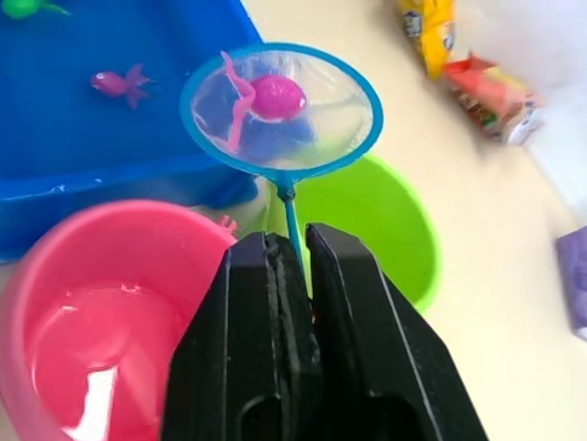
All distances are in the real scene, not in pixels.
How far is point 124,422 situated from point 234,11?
262 millimetres

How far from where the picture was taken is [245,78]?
0.187m

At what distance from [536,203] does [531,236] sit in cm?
6.3

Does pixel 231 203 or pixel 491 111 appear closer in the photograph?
pixel 231 203

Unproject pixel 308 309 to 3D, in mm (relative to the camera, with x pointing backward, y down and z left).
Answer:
(-71, 13, -2)

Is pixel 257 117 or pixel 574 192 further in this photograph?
pixel 574 192

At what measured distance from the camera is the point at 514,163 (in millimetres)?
630

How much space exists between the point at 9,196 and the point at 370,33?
19.24 inches

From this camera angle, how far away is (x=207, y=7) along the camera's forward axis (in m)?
0.339

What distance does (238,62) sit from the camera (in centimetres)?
18.9

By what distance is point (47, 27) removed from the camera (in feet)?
1.007

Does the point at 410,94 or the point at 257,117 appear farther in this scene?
the point at 410,94

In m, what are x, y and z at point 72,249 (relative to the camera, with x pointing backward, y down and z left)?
(-0.189, 0.012, 0.090)

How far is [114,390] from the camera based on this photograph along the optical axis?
230mm

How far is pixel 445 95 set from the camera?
60.4 centimetres

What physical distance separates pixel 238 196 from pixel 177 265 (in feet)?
0.279

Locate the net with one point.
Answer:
[281, 111]

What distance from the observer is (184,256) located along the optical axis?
0.750ft
